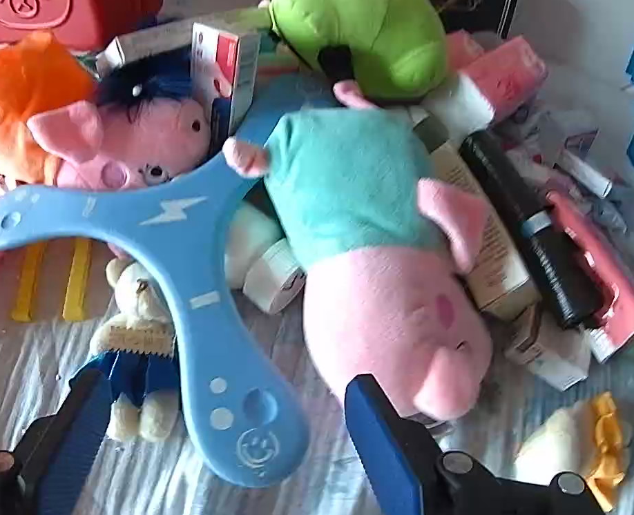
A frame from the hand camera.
### distance camera the point at (539, 240)
24.5 centimetres

### distance camera the point at (175, 122)
24.2 centimetres

### distance camera the point at (295, 76)
28.3 centimetres

### distance camera the blue boomerang at (198, 244)
22.5 centimetres

### distance camera the point at (346, 312)
18.0 centimetres

